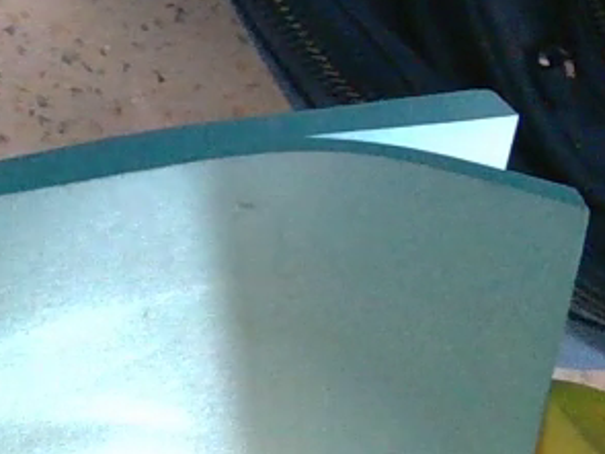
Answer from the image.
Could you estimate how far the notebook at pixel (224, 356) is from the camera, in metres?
0.081
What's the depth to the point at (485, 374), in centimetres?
8.5
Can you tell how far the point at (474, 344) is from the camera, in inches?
3.3
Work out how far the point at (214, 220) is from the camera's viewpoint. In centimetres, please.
7.4
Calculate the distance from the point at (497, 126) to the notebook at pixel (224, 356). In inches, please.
1.4
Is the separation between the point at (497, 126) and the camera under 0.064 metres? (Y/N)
N.
